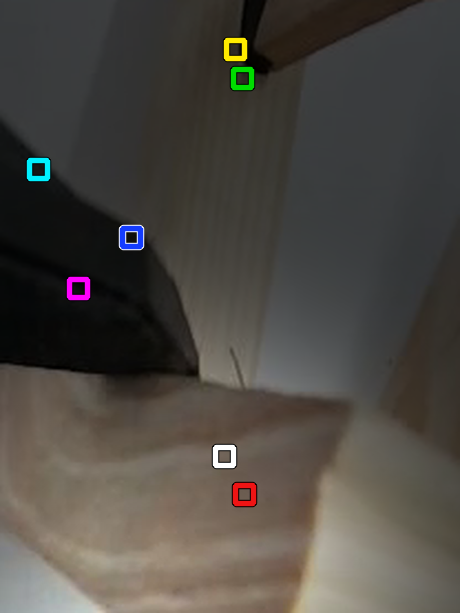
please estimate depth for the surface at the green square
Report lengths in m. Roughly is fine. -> 0.21 m
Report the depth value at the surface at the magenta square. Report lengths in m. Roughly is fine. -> 0.07 m
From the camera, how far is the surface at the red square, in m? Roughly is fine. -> 0.06 m
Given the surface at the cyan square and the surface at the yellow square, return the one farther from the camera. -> the surface at the yellow square
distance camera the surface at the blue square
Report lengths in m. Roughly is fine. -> 0.08 m
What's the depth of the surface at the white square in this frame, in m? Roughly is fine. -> 0.07 m
